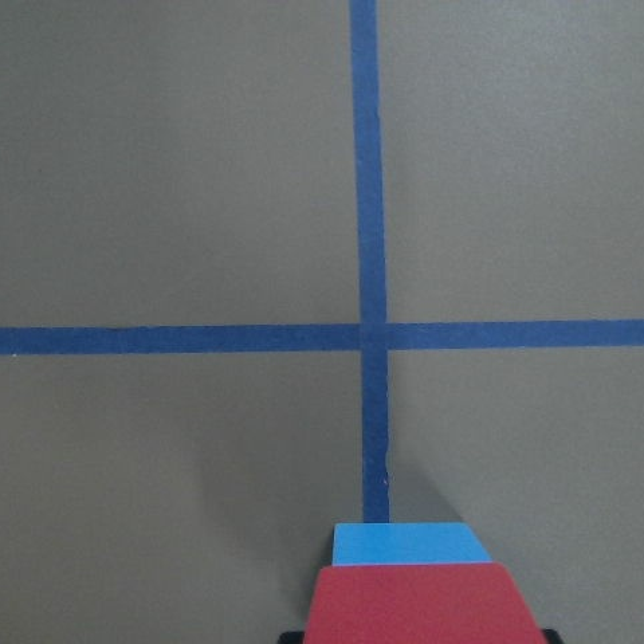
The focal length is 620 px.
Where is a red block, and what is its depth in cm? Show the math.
Location: (416, 604)
Edges: (313, 603), (525, 603)
Size in the image = 525 - 313 = 212 px
Real size ≈ 5.2 cm
Depth = focal length × real size / size in the image = 620 × 5.2 / 212 = 15.2 cm
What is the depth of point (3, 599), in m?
0.23
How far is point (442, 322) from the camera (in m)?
0.23
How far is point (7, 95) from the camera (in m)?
0.23
